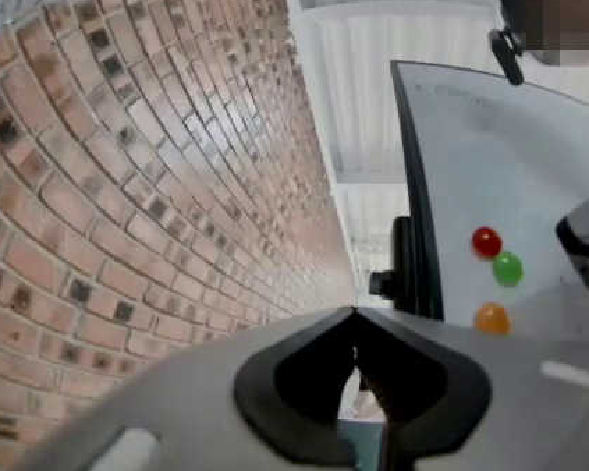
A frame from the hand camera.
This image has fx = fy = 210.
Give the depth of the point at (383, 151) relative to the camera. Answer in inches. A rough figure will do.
76 inches
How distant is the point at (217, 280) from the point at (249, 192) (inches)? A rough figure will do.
13 inches
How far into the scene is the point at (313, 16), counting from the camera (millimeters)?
955 millimeters
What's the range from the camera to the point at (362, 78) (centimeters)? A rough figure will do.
138 centimeters
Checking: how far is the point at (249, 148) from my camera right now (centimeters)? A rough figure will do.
77 centimeters
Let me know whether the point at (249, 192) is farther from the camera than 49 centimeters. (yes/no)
Yes
